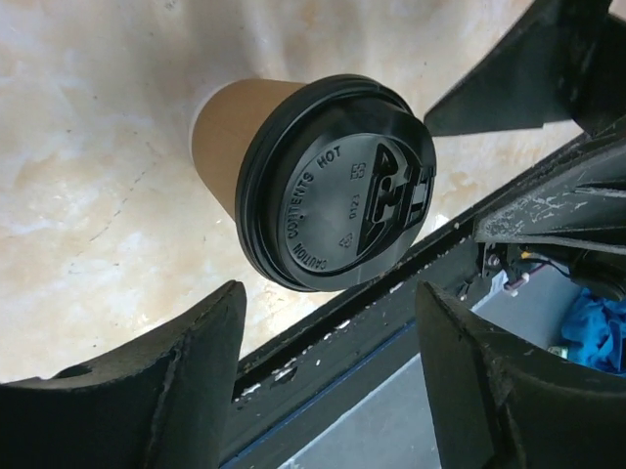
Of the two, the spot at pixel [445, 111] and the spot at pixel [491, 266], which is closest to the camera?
the spot at pixel [445, 111]
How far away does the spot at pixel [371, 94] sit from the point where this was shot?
approx. 0.153 m
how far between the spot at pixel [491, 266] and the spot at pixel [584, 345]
approx. 0.423 m
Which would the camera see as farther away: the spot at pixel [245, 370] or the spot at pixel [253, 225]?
the spot at pixel [245, 370]
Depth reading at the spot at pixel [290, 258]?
approx. 0.153 m
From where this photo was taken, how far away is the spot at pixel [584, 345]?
approx. 0.744 m
